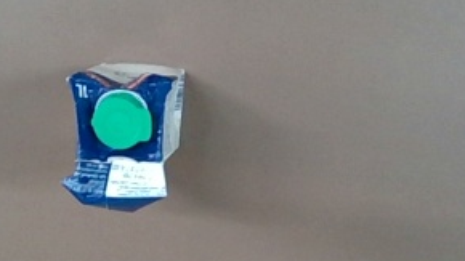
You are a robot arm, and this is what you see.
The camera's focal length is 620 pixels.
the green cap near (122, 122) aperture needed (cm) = 3.3
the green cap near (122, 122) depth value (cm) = 34.4
